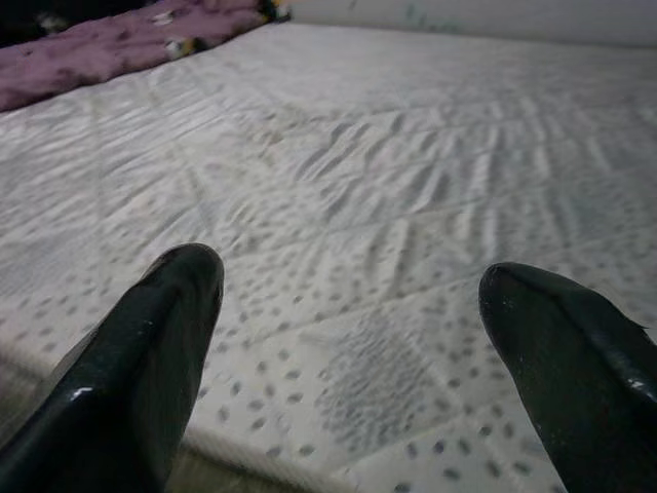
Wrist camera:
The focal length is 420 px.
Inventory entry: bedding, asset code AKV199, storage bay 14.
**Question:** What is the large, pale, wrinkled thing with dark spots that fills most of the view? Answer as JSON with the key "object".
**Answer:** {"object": "mattress"}

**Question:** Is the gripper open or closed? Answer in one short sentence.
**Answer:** The gripper is open.

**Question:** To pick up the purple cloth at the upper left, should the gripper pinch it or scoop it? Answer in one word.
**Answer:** Pinch

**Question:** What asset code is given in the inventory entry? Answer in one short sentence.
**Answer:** The asset code is AKV199.

**Question:** distance from camera to the purple blanket @ (113, 41) in centimeters?
**Answer:** 99.6 cm

